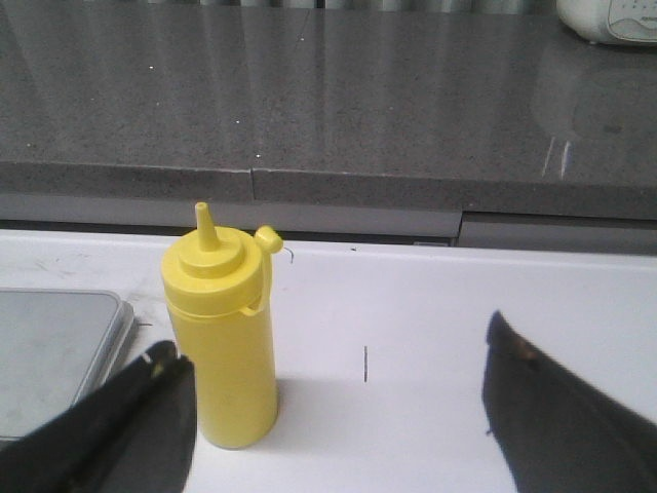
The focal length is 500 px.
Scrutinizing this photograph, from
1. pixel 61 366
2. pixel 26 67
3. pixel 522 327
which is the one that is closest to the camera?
pixel 61 366

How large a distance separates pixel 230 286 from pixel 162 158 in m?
0.291

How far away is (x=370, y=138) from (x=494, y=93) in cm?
21.7

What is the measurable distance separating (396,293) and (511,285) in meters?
0.120

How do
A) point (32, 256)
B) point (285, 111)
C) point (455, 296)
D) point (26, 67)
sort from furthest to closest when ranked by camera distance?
point (26, 67), point (285, 111), point (32, 256), point (455, 296)

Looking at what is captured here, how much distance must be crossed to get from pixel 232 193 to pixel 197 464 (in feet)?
0.865

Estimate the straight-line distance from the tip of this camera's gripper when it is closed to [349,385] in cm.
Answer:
31.9

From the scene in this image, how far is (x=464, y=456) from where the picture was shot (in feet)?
1.231

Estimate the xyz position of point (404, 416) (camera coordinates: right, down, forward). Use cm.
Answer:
(6.3, 14.3, 40.0)

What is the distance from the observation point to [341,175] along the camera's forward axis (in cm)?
50.9

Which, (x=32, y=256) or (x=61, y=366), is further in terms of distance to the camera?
(x=32, y=256)

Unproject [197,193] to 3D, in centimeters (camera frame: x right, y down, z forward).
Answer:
(-13.4, -4.3, 52.9)

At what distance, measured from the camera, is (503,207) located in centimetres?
52.1

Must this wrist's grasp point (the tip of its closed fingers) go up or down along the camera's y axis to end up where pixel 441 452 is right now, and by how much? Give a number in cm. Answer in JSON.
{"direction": "down", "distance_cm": 12.9}

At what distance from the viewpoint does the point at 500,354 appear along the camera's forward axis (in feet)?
0.339

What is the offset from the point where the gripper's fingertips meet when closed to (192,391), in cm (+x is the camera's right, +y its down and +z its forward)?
(-3.4, 0.4, 0.0)

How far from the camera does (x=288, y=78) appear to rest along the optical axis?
0.706 meters

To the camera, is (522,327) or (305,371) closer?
(305,371)

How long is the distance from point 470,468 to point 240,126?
41.8 cm

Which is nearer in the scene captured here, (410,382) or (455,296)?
(410,382)

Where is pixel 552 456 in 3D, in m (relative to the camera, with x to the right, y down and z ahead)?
(0.037, 0.036, 0.084)

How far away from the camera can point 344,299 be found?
0.499m

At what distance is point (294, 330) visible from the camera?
1.535 feet

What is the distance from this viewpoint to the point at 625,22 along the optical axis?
77.6 centimetres

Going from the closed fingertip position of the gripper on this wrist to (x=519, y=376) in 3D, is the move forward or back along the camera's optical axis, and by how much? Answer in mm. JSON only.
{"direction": "back", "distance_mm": 22}

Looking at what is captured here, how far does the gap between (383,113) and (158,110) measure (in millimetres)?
274

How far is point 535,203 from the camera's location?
515mm
